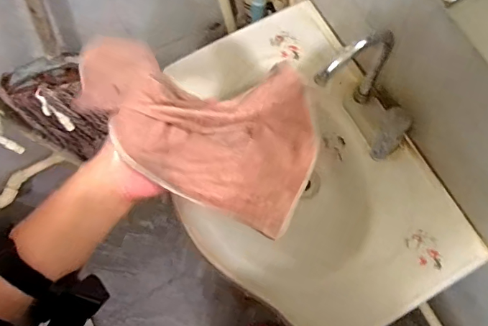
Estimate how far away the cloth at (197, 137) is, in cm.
46.6
